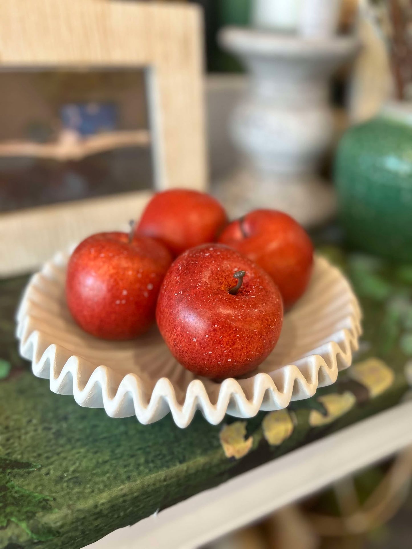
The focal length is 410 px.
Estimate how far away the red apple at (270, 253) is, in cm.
37.5
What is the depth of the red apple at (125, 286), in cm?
33.8
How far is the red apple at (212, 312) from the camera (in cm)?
29.0
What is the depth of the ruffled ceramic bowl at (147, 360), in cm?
31.3
